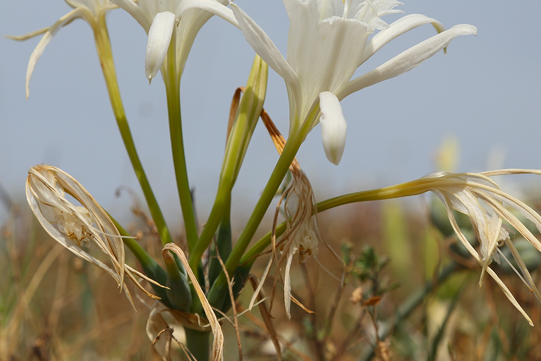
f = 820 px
What's the depth to the white petal located at column 407, row 60? No need to be exact.
Approximately 10 inches.
Find out if the green stem located at column 124, row 124 is farther than 5 inches from the camera
(Y/N)
Y
What distance separates the white lily flower located at column 332, row 37 from the camera? No need to be exact.
Approximately 10 inches.
